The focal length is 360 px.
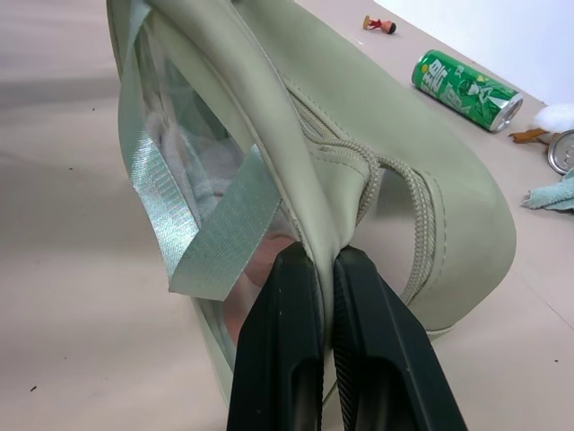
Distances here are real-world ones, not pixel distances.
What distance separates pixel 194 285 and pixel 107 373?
10.2 centimetres

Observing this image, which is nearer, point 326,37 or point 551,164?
point 326,37

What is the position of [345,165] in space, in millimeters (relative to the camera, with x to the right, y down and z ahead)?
(17, -14, 99)

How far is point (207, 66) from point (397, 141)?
0.07 metres

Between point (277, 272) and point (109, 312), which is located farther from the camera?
point (109, 312)

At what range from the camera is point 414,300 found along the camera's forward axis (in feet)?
0.32

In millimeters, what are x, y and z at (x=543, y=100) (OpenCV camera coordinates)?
(429, -190, 586)

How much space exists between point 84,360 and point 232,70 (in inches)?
6.77

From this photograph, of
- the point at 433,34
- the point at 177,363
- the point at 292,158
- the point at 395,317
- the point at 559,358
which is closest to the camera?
the point at 395,317

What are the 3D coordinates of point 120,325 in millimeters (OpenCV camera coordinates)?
(-94, 63, 201)

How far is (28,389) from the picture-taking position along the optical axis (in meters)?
0.17

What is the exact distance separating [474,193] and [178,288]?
0.10 m

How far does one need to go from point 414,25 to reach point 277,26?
29.68 inches

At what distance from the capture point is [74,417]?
167 millimetres

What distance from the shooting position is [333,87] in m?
0.14

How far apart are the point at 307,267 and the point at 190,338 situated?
153 millimetres

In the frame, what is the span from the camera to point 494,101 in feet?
1.46

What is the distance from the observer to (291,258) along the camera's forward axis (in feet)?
0.27

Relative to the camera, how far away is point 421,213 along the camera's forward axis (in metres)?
0.09

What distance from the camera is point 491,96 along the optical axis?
44.6 cm

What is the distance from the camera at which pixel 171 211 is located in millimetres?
169

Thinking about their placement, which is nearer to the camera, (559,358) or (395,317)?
(395,317)

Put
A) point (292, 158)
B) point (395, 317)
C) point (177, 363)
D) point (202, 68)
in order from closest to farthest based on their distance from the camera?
1. point (395, 317)
2. point (292, 158)
3. point (202, 68)
4. point (177, 363)
